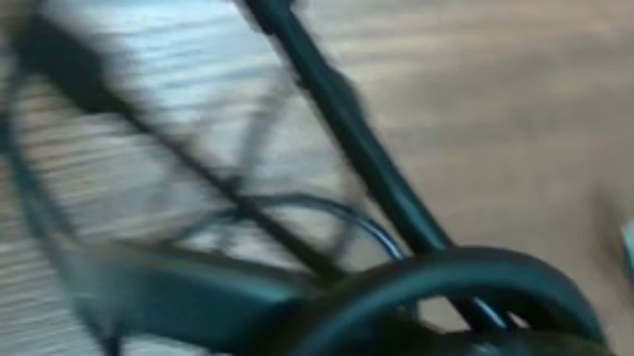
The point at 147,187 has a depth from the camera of 28.6 centimeters.
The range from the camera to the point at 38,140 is 27.1 centimeters.
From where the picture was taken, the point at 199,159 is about 29.1 centimeters away.
